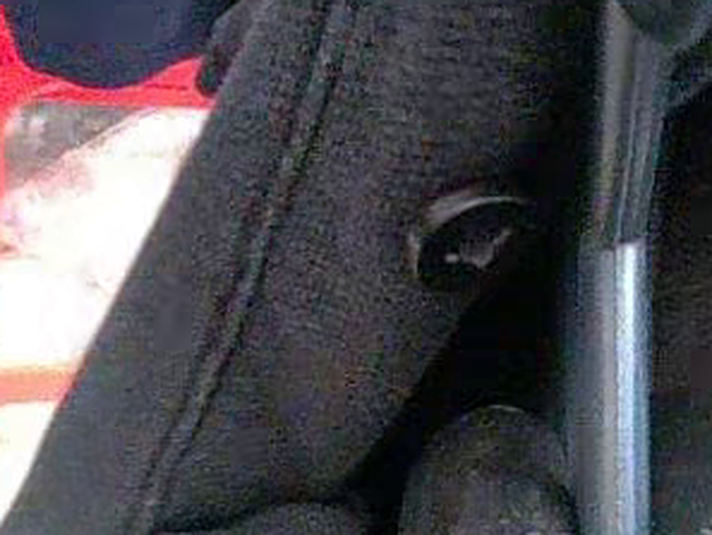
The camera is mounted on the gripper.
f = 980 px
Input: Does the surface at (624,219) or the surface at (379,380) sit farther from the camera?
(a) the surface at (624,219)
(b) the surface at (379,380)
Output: b
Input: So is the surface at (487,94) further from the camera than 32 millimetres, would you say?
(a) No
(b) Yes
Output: b
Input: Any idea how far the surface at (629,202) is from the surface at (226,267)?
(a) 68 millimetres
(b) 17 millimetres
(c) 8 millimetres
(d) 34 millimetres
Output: d
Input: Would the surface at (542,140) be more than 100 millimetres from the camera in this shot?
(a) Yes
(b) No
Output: b
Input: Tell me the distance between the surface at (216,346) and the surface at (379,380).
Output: 15 millimetres
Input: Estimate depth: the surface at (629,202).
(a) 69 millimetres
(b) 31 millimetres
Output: a
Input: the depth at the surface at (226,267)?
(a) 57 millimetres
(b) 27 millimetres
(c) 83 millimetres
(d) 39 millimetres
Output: c
